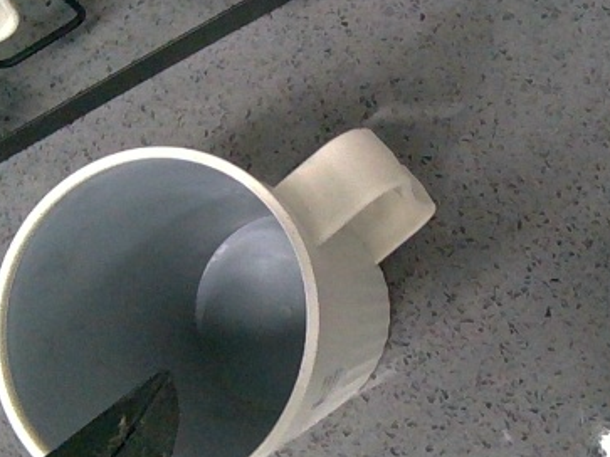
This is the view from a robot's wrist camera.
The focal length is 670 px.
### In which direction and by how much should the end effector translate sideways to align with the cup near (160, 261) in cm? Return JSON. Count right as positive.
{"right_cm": -8.1}

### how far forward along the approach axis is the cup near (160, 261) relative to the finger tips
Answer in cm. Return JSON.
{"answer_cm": 10.6}

